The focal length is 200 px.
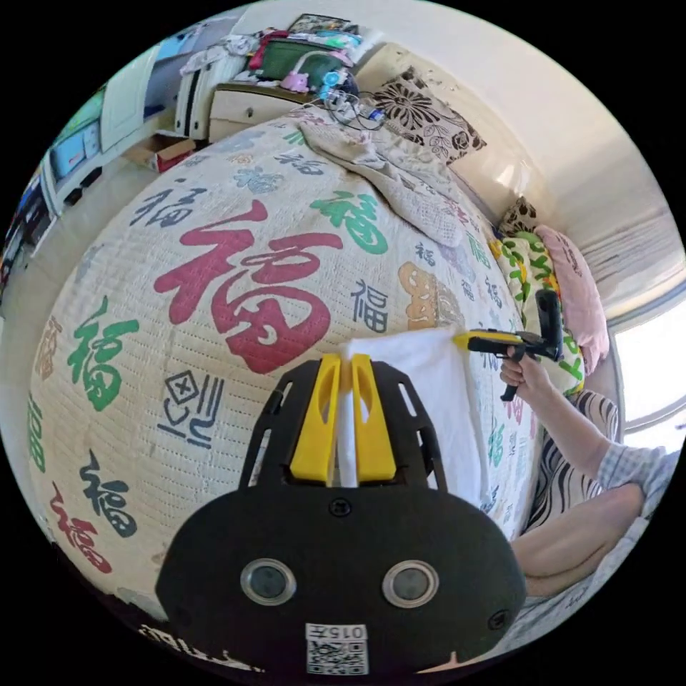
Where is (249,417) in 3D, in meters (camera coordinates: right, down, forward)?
(-0.092, 0.065, 0.170)

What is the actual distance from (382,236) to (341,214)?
0.315 feet

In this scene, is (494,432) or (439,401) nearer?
(439,401)

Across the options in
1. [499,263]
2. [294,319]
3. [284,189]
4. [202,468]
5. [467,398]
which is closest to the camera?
[202,468]

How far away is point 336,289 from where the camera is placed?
0.833 feet

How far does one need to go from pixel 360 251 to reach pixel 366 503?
31.9 centimetres

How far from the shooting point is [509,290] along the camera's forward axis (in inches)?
28.36

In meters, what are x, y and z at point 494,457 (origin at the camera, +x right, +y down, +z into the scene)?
(0.347, 0.253, 0.345)

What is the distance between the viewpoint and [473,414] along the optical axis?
1.046ft

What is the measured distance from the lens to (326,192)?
0.312 meters

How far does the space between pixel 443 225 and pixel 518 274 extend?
0.672 m

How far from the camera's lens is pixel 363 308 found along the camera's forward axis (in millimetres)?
271

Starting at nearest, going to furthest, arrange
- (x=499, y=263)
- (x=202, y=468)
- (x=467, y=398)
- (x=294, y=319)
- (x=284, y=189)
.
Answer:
(x=202, y=468), (x=294, y=319), (x=284, y=189), (x=467, y=398), (x=499, y=263)

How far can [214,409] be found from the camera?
15.7cm

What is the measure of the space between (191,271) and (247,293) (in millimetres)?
77

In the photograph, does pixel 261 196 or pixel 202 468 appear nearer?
pixel 202 468

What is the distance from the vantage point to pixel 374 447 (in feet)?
0.222

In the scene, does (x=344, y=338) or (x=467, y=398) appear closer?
(x=344, y=338)

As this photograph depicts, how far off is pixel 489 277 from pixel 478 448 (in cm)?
60.6

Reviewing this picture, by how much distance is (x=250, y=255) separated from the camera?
218mm

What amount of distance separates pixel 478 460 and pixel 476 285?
468 mm

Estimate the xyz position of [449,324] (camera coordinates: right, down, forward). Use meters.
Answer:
(0.207, -0.049, 0.364)

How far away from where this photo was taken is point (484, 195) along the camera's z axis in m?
0.989
